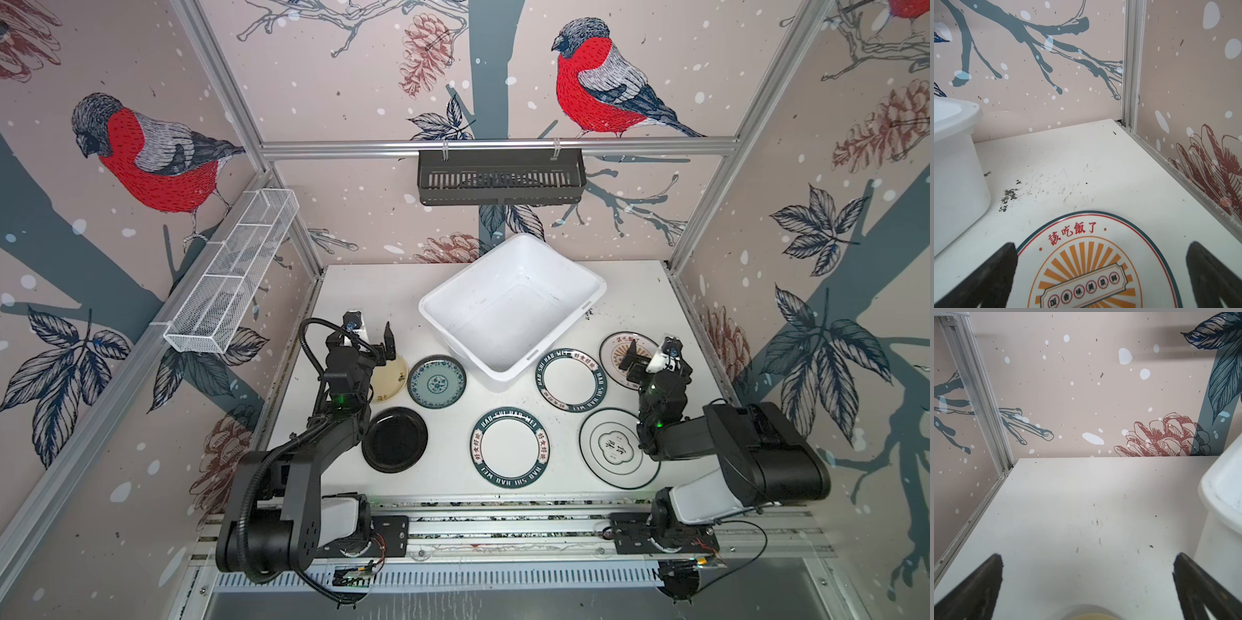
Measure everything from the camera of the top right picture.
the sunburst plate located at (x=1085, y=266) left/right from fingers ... 1.7 cm left
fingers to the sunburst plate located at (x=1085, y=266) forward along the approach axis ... 6.1 cm
